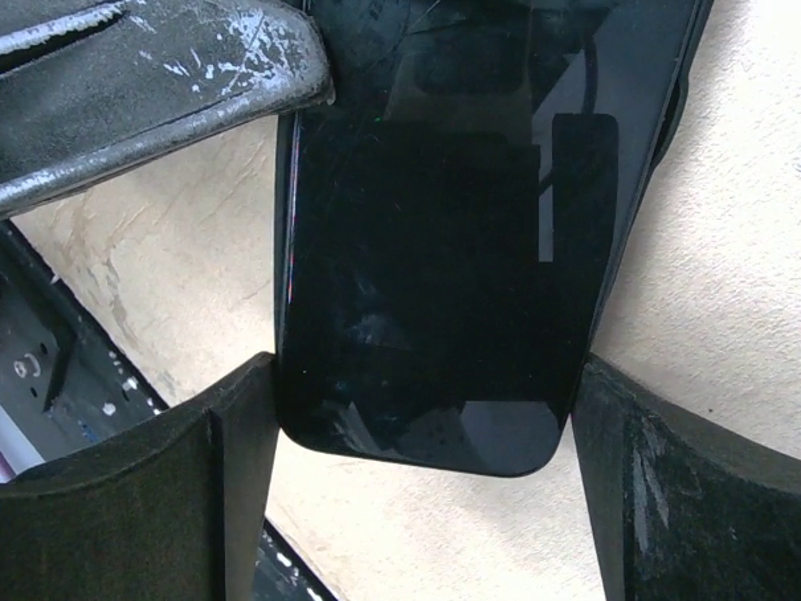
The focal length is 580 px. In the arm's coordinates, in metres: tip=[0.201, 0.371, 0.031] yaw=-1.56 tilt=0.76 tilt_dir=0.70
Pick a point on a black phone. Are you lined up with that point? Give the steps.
Black phone: pixel (464, 174)
Where the gripper would land if lowered vertically: (428, 364)
Gap right in the image ≈ 0.016 m
Gap up in the image ≈ 0.051 m
Image right, in the arm's axes = (cos(yaw), sin(yaw)) = (cos(-1.56), sin(-1.56)) = (0.011, -1.000)
Image up, in the arm's axes = (-sin(yaw), cos(yaw)) = (1.000, 0.011)
Move = gap right × image right + gap up × image up = 0.016 × (0.011, -1.000) + 0.051 × (1.000, 0.011) = (0.051, -0.015) m
Target = tip + move = (0.201, 0.371) + (0.051, -0.015) = (0.252, 0.356) m
Distance to move = √(0.051² + (-0.015)²) = 0.053 m
Lined up (within 0.02 m)? 0.053 ≥ 0.02, so no
